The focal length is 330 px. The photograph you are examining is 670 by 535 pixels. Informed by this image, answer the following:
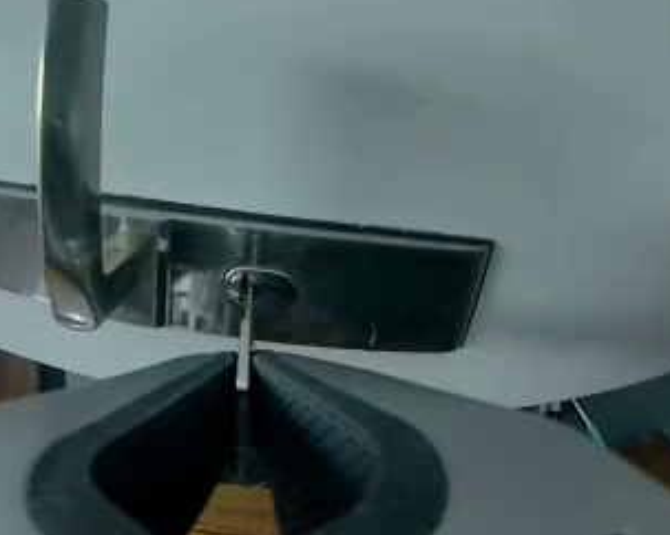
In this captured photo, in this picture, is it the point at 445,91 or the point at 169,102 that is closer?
the point at 169,102

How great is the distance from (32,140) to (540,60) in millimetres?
302

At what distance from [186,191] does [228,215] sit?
26mm

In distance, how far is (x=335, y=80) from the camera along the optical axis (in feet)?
0.496

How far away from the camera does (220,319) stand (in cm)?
18.3

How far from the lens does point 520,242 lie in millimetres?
208

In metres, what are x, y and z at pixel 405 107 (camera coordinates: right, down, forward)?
(0.040, -0.080, 0.163)

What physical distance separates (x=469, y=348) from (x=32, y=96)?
314mm

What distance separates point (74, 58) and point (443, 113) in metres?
0.174

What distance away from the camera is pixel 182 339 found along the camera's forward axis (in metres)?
0.191

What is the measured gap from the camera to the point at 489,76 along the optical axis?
0.165 metres

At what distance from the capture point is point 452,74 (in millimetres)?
161

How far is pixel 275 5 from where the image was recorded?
0.131m

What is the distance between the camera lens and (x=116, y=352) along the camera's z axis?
18.9cm

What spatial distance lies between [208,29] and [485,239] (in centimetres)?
19.3

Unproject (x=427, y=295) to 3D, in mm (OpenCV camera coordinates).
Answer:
(54, 16, 201)

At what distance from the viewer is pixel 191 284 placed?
0.563ft

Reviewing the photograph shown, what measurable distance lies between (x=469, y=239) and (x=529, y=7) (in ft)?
0.460

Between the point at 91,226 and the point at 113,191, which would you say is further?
the point at 113,191

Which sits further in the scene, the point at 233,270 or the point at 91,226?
the point at 233,270

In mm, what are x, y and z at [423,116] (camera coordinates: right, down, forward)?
(49, -77, 167)
